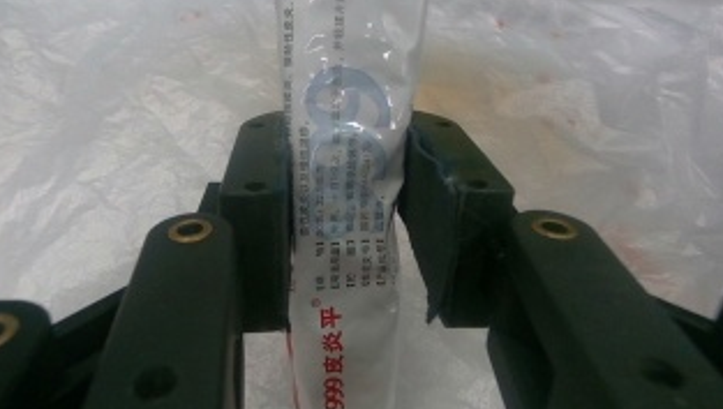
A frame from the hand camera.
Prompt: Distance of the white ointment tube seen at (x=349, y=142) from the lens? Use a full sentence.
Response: The camera is separated from the white ointment tube seen at (x=349, y=142) by 3.6 inches.

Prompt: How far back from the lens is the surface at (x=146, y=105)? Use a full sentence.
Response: The camera is separated from the surface at (x=146, y=105) by 6.6 inches.

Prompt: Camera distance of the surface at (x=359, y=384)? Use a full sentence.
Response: Looking through the camera, the surface at (x=359, y=384) is about 4.0 inches away.

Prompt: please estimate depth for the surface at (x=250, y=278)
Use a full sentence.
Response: The surface at (x=250, y=278) lies at roughly 3.3 inches from the camera.

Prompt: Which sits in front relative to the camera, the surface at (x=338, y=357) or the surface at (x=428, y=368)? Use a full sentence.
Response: Of the surface at (x=338, y=357) and the surface at (x=428, y=368), the one in front from the camera's view is the surface at (x=338, y=357).

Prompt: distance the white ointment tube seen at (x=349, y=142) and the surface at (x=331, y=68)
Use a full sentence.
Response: The segment joining the white ointment tube seen at (x=349, y=142) and the surface at (x=331, y=68) has a length of 0.5 inches.

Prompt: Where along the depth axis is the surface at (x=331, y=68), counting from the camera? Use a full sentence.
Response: Seen from the camera, the surface at (x=331, y=68) lies at a depth of 3.3 inches.

